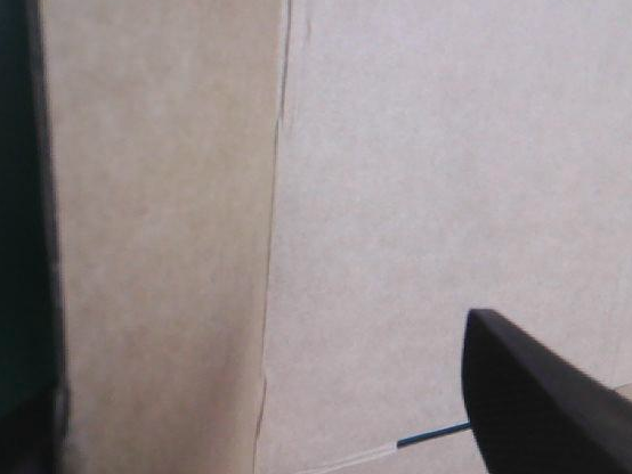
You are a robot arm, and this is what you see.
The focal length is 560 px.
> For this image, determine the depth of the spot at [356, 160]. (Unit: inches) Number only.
7.2
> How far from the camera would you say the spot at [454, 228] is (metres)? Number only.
0.212
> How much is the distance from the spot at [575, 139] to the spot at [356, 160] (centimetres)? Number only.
10.4
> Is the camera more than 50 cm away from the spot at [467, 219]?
no
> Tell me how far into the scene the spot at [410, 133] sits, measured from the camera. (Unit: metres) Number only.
0.191
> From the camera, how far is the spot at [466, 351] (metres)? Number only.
0.119
